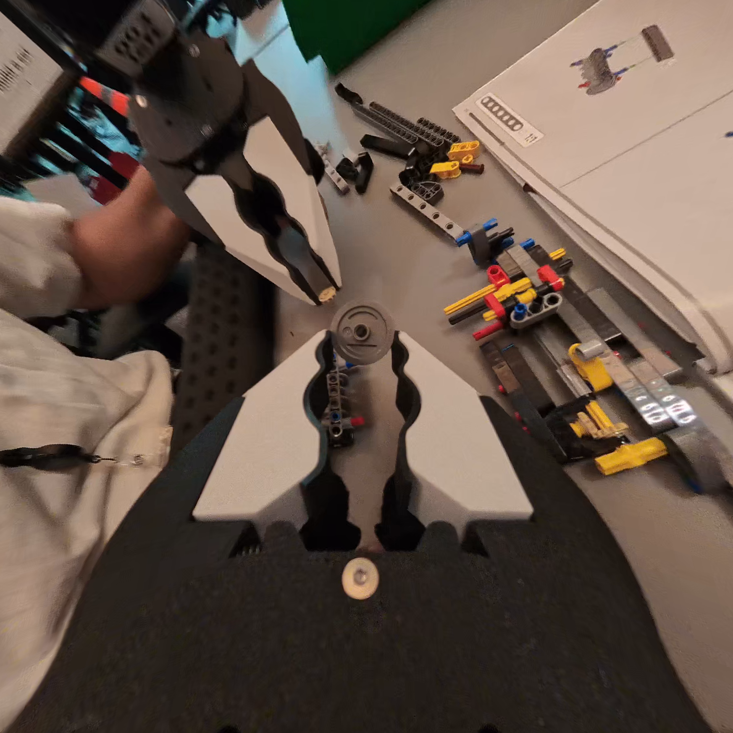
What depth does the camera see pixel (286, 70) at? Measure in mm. 438 mm.
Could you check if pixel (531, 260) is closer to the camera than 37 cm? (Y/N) Y
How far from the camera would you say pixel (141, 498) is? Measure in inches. I'd estimate 2.6 in.
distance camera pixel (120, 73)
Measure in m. The depth is 0.168 m.
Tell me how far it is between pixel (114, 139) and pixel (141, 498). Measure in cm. I get 421.4 cm.
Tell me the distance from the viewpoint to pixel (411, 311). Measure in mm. Pixel (411, 311) sits about 209 mm away.
